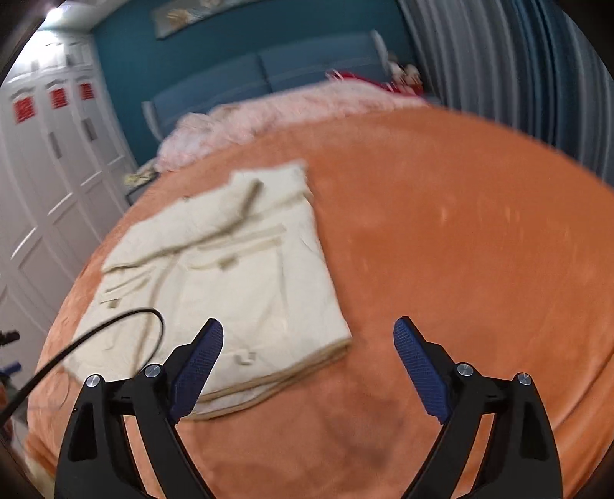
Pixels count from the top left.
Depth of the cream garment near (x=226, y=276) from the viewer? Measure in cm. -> 28.6
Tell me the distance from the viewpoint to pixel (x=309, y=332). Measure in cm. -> 20.1
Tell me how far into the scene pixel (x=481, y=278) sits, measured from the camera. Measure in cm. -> 21.1
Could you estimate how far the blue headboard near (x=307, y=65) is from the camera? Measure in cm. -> 133.8
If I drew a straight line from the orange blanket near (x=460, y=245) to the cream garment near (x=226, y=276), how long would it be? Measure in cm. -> 29.7
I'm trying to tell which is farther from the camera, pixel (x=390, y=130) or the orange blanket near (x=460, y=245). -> pixel (x=390, y=130)
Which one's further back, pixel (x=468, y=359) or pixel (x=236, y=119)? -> pixel (x=236, y=119)
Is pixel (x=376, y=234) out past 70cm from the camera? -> No
